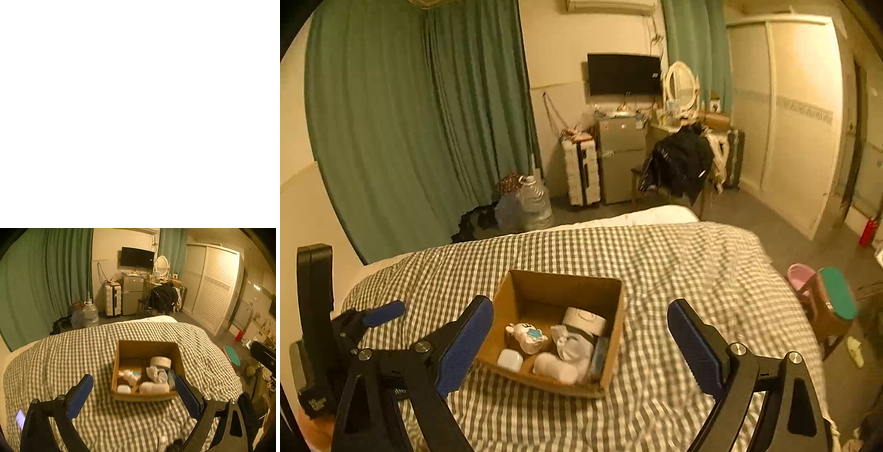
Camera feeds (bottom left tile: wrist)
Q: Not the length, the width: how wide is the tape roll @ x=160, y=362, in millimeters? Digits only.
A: 39
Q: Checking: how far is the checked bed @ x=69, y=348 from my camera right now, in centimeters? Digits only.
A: 43.8
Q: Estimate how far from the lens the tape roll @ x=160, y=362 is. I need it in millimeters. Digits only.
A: 349
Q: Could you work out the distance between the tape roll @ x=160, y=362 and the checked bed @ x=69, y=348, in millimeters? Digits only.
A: 408
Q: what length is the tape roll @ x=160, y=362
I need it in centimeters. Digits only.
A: 7.5
